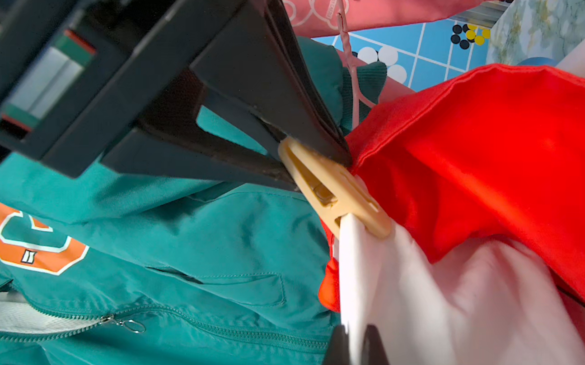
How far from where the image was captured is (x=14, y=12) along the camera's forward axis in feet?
0.213

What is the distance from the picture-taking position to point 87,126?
0.262 feet

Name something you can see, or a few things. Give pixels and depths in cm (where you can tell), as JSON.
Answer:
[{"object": "tan clothespin", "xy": [337, 193], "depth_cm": 10.8}, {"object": "red jacket", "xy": [557, 197]}]

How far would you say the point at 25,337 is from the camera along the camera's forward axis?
341 millimetres

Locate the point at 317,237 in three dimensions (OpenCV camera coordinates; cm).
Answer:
(1.9, 3.6, 21.5)

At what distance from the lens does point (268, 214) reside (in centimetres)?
21.9

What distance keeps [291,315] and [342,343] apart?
170 millimetres

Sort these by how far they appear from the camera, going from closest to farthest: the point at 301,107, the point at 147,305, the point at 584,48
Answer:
1. the point at 301,107
2. the point at 584,48
3. the point at 147,305

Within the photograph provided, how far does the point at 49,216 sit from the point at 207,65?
23.2 cm

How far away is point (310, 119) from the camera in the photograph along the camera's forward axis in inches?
3.95

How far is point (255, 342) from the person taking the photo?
0.313m

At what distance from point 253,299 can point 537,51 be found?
0.441 metres

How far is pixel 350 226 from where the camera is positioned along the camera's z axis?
0.341ft

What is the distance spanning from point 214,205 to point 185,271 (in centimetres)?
5.7

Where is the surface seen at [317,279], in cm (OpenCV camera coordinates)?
(2.0, 6.6, 22.3)

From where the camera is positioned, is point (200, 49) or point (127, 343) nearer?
point (200, 49)

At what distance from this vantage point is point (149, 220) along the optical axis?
0.245 metres
